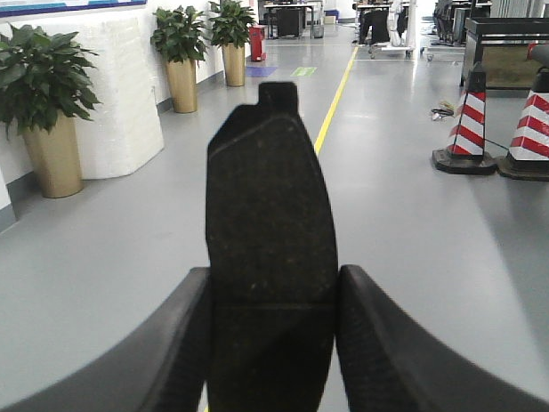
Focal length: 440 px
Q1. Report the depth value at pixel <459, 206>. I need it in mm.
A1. Somewhere near 2470 millimetres.

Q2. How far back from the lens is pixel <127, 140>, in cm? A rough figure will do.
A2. Looks like 295 centimetres.

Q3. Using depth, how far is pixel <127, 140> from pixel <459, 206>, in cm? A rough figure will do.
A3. The distance is about 212 centimetres.

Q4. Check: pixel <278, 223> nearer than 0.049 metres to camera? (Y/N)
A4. N

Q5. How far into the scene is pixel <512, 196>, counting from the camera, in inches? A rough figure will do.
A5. It's roughly 101 inches from the lens.

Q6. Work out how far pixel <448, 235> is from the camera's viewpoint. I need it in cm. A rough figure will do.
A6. I'd estimate 220 centimetres.

